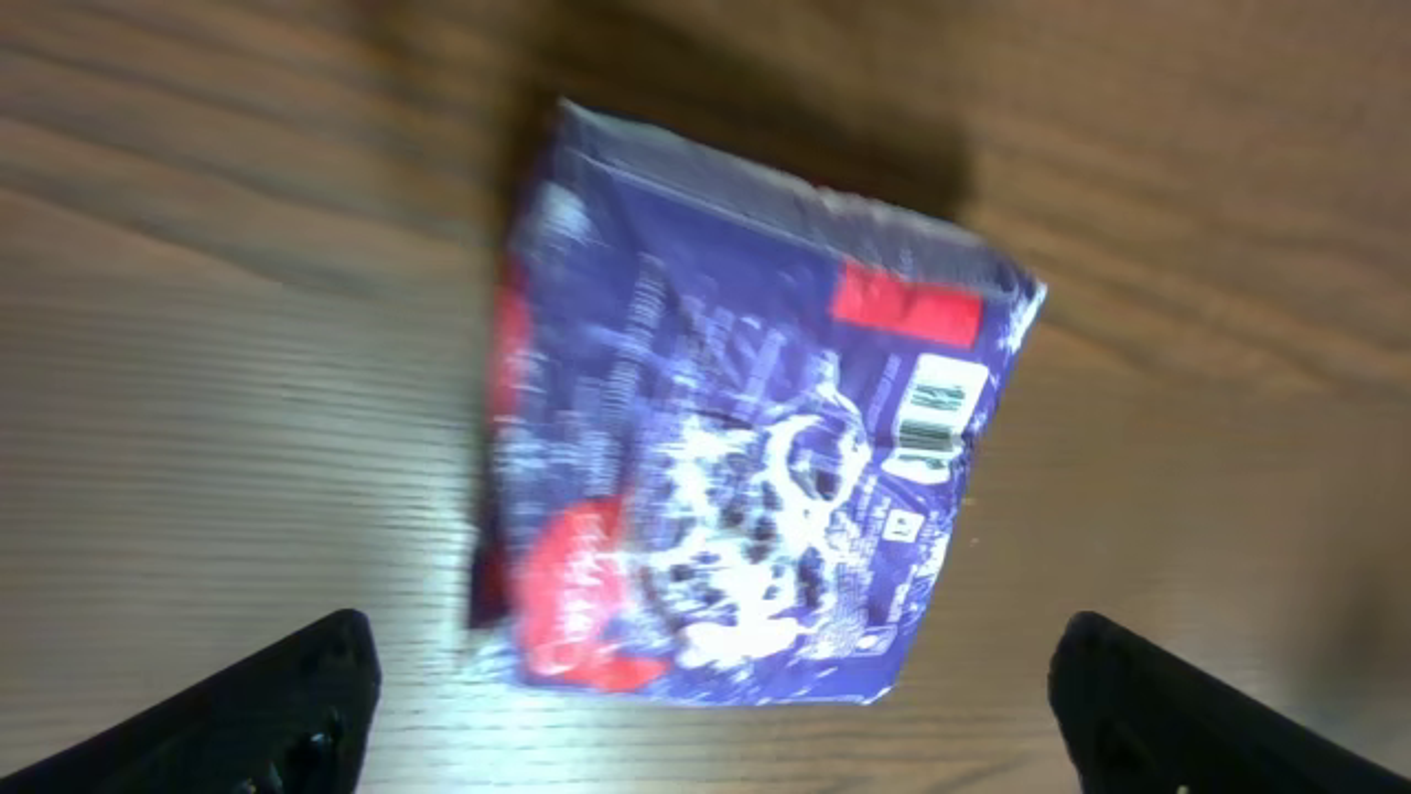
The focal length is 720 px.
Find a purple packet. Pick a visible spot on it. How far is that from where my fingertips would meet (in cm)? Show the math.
Where the fingertips would meet: pixel (704, 651), depth ≈ 9.5 cm
Purple packet: pixel (761, 327), depth ≈ 14.5 cm
Forward = object depth - fingertip depth = 14.5 - 9.5 = 5.0 cm
Right of the fingertips ≈ 1.1 cm
Down from the fingertips ≈ -4.8 cm
Distance = √(forward² + right² + down²) = √(5.0² + 1.1² + (-4.8)²) = 7.0 cm
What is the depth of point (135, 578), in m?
0.185
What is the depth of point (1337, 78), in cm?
23.2
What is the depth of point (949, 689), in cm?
28.7
